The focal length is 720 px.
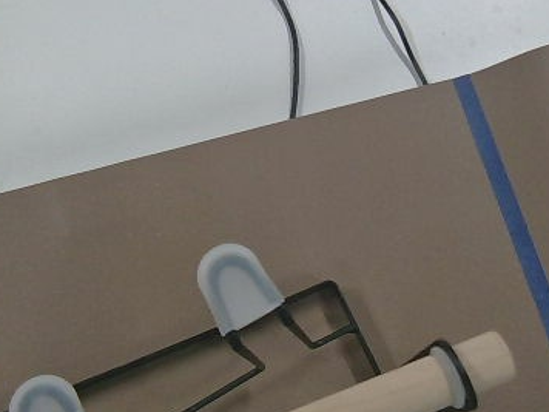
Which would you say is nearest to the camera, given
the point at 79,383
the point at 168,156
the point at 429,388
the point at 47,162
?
the point at 429,388

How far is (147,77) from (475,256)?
27.5 cm

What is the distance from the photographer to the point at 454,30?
531 mm

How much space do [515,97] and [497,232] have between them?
78mm

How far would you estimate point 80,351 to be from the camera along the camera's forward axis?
0.36m

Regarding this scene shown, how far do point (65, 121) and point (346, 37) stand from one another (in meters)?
0.21

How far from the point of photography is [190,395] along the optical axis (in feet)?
1.17

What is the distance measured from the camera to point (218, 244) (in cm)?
37.9

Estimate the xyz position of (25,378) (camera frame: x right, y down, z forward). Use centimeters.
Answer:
(-12.5, 8.7, 36.1)

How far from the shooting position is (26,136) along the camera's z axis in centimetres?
51.1

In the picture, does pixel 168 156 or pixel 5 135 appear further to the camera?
pixel 5 135

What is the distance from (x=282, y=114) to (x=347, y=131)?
0.409 ft

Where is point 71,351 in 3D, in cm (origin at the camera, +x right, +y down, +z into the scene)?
(-10.3, 7.4, 36.5)

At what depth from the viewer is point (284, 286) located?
1.216 ft

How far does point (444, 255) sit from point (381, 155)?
0.06 m

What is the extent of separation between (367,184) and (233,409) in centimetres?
13.7

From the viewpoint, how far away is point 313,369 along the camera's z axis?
35.7 cm

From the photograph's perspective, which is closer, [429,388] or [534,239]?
[429,388]

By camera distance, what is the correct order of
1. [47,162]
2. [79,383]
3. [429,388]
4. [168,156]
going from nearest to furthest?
[429,388] < [79,383] < [168,156] < [47,162]

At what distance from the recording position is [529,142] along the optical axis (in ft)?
1.27

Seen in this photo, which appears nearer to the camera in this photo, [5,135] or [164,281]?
[164,281]

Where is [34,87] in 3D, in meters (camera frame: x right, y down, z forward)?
(-0.172, -0.085, 0.523)

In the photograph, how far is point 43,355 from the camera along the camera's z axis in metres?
0.36
